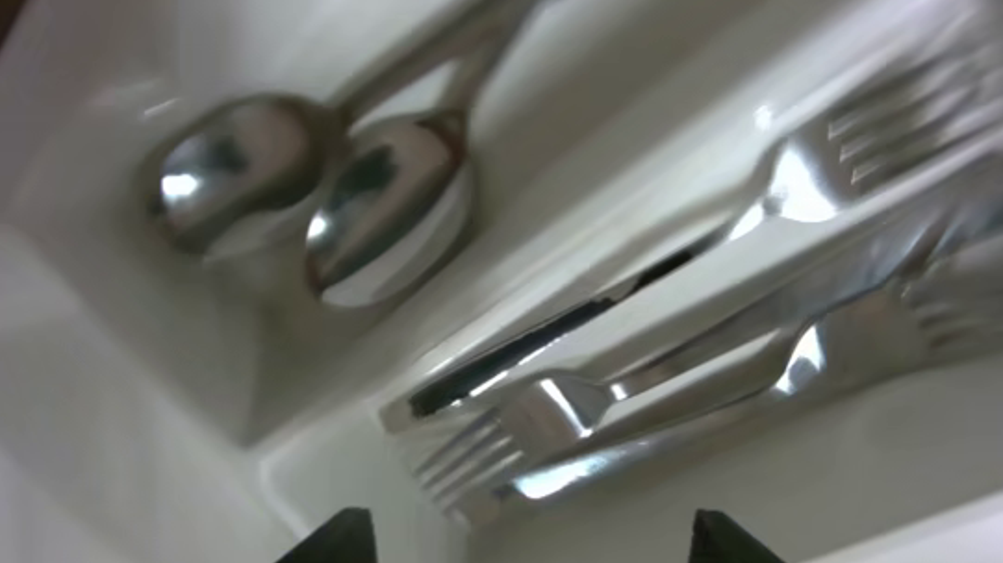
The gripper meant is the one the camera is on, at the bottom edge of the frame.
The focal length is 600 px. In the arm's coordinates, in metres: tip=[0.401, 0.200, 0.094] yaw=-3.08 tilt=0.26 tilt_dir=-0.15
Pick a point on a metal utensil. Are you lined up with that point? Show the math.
Metal utensil: pixel (940, 100)
Spot straight below the gripper: (609, 320)
Offset right in the image ~ 0.075 m
Offset up in the image ~ 0.064 m
Image right, in the arm's axes = (cos(yaw), sin(yaw)) = (cos(-3.08), sin(-3.08)) = (-0.998, -0.062)
Image up, in the arm's axes = (-sin(yaw), cos(yaw)) = (0.062, -0.998)
Move = offset right * image right + offset up * image up = 0.075 * (-0.998, -0.062) + 0.064 * (0.062, -0.998) = (-0.071, -0.069) m
Goal = tip + move = (0.401, 0.200) + (-0.071, -0.069) = (0.330, 0.131) m
Length of the move = sqrt((-0.071)**2 + (-0.069)**2) = 0.099 m
Lined up (within 0.02 m)? 0.099 >= 0.02, so no
